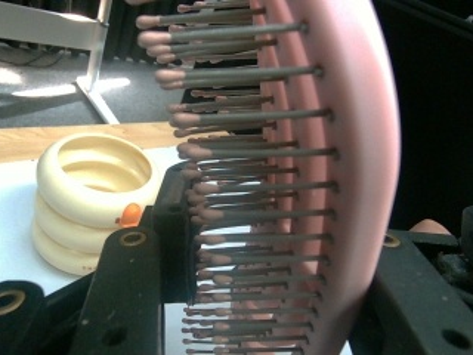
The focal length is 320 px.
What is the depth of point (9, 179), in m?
0.344
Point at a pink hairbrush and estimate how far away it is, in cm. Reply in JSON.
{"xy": [312, 195], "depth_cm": 6.2}
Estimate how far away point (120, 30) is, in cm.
219.5
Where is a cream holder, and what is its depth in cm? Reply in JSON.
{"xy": [98, 175], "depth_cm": 30.8}
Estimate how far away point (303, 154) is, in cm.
5.9
